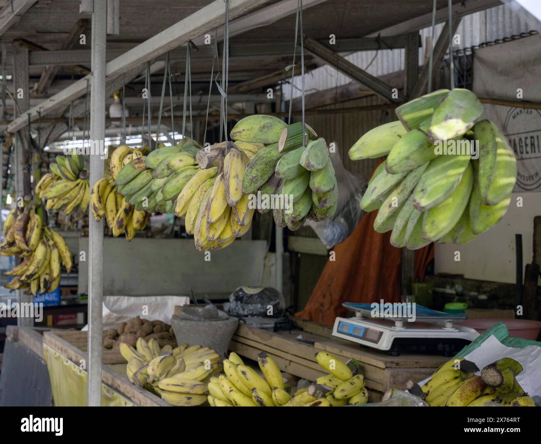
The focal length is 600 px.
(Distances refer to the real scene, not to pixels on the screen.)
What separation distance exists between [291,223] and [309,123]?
6.34 metres

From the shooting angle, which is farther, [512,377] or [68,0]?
[68,0]

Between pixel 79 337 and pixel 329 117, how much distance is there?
4.33 metres

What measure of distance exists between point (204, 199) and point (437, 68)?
3.44m

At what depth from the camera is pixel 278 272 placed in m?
7.45

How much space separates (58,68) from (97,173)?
310cm

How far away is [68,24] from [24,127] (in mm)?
973

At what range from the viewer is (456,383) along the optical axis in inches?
86.4

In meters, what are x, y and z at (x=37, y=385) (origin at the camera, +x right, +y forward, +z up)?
(-1.63, 4.18, -1.14)

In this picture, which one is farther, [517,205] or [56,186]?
[517,205]

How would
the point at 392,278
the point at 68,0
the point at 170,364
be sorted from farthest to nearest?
the point at 392,278, the point at 68,0, the point at 170,364

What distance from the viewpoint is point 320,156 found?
1.39 meters

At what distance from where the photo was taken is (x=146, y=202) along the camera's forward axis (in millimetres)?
2365

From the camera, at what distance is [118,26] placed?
279 centimetres

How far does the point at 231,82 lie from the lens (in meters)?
6.85

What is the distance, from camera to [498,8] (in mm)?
4746

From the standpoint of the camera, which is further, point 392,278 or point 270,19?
point 392,278

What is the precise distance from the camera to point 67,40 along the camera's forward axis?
4.62m

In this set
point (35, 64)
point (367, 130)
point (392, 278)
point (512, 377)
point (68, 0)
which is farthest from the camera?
point (367, 130)

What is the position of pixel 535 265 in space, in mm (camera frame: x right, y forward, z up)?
(1944, 4391, -317)

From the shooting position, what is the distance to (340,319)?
288 cm

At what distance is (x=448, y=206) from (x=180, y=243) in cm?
637

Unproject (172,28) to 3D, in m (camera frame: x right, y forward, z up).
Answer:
(-0.36, 2.18, 0.70)
